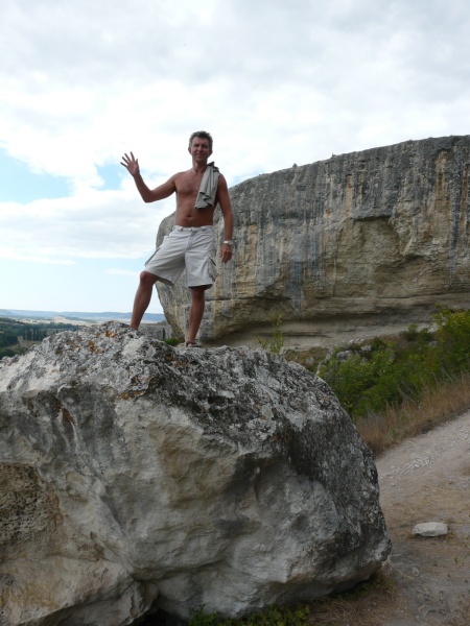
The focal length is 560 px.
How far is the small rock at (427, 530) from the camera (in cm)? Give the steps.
Edge pixels: (412, 531), (448, 529)
Real span ≈ 29.0 cm
Apparent span = √((448 − 412)² + (531 − 529)²) = 36 px
Depth = focal length × real span / apparent span = 560 × 29.0 / 36 = 451.1 cm
